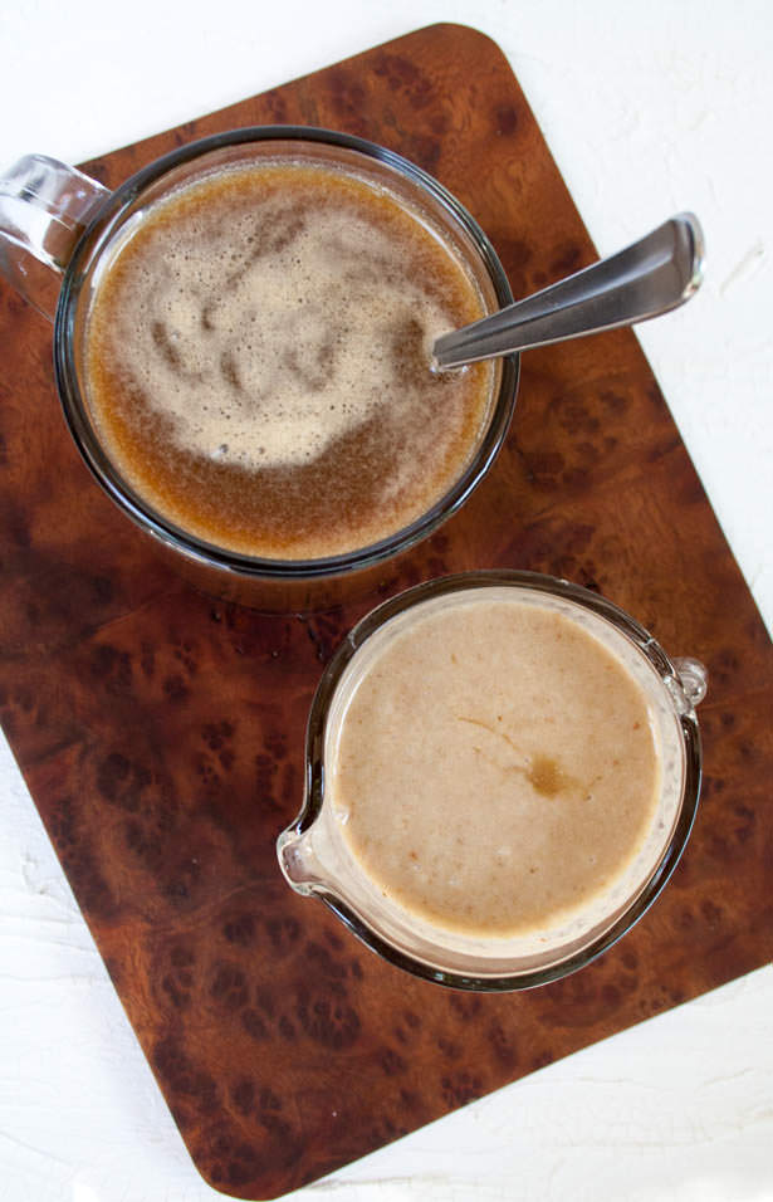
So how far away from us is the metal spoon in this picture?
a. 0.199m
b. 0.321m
b.
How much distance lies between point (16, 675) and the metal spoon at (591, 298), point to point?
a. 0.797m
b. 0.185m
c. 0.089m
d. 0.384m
b.
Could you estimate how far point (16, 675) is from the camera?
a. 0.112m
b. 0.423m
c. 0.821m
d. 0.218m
b.
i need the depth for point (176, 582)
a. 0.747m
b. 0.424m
b.
